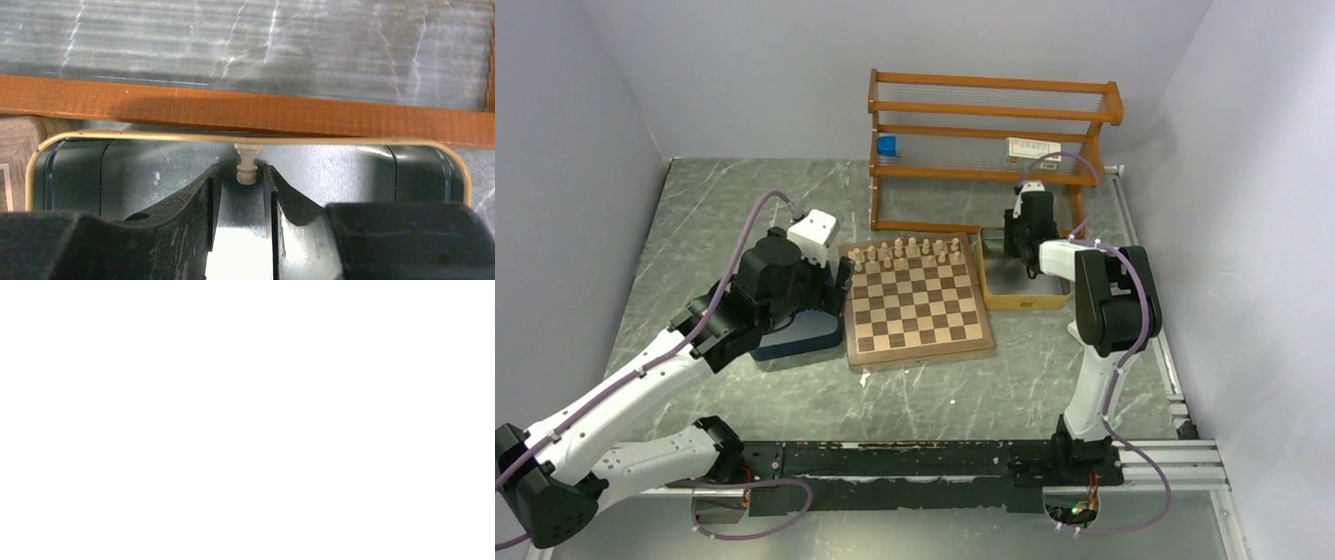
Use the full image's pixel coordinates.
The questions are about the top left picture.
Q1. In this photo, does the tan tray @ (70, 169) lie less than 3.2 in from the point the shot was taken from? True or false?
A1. False

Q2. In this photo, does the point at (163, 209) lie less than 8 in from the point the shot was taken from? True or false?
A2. True

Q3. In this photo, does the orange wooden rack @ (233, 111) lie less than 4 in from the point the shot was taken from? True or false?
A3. False

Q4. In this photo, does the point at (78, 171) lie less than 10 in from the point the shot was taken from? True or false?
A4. True

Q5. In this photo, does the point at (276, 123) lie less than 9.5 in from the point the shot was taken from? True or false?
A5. True

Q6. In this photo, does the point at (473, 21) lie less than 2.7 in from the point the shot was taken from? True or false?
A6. False

